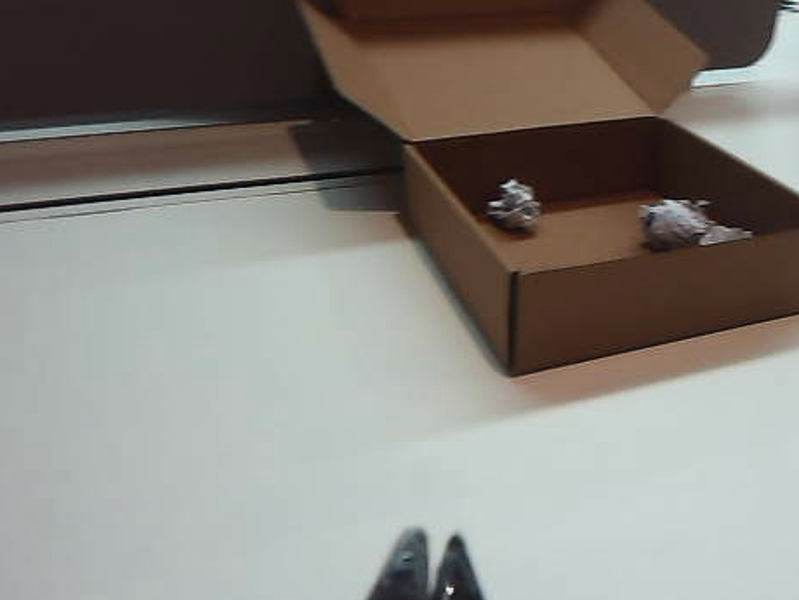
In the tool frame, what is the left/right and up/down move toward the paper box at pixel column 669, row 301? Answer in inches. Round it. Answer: 4in to the right, then 6in down
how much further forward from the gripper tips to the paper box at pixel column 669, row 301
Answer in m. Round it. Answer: around 0.30m
